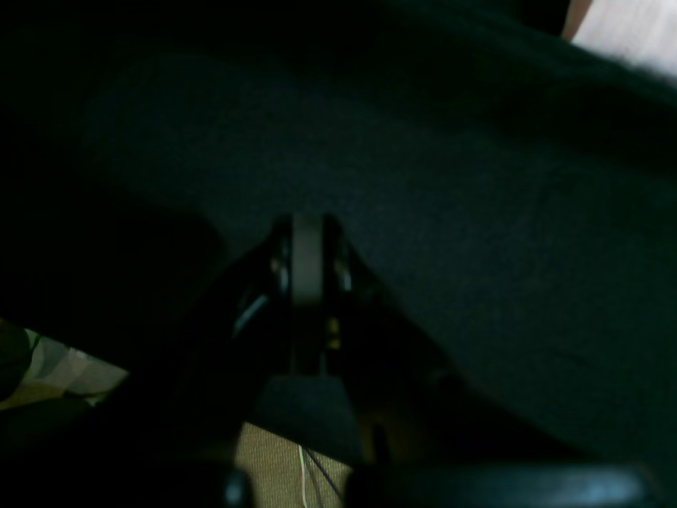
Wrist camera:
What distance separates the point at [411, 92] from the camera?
~15.3 cm
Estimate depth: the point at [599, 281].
~15.3 cm
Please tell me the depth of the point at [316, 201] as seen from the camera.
~15.6 cm
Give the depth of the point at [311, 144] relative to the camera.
~15.6 cm
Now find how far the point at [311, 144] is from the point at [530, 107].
~8.4 cm
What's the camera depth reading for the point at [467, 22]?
~15.0 cm
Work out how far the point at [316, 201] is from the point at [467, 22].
~8.8 cm
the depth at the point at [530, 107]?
~15.2 cm
